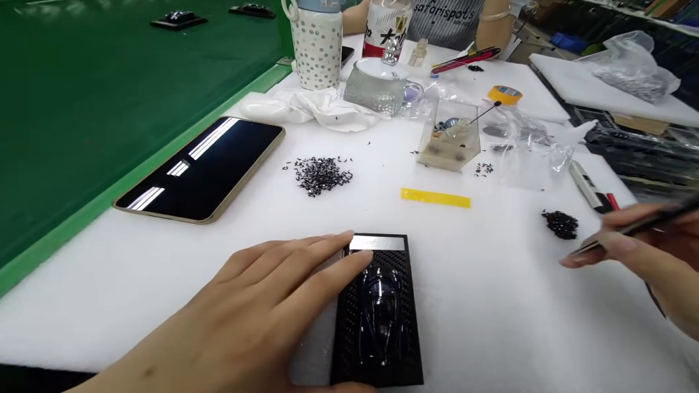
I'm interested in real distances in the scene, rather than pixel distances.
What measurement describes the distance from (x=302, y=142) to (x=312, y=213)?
0.418 ft

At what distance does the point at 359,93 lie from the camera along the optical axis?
315 millimetres

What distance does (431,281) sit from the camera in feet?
0.58

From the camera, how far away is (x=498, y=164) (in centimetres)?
27.2

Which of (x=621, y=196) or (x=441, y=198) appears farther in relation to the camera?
(x=621, y=196)

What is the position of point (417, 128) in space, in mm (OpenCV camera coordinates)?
(105, -136, 307)

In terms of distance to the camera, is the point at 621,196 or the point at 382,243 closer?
the point at 382,243

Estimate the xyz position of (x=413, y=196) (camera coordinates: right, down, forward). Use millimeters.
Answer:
(72, 1, 228)

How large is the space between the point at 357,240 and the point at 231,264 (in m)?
0.09

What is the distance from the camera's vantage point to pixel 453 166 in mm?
252

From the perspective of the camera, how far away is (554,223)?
0.22 m

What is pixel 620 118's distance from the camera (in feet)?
1.49

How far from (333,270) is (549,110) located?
0.60 meters

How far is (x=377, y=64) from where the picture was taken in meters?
0.28

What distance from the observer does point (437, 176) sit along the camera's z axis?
25.3 cm

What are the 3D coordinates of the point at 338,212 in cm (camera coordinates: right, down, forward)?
(-0.9, 2.1, 20.7)

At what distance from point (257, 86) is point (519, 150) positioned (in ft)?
1.48

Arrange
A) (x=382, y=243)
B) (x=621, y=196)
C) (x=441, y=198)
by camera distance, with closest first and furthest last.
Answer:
(x=382, y=243), (x=441, y=198), (x=621, y=196)

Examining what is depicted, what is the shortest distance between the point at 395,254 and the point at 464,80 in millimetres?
540

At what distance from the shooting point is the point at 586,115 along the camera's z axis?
0.48 m

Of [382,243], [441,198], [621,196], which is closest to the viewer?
[382,243]

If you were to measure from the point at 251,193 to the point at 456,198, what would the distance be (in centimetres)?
21.9
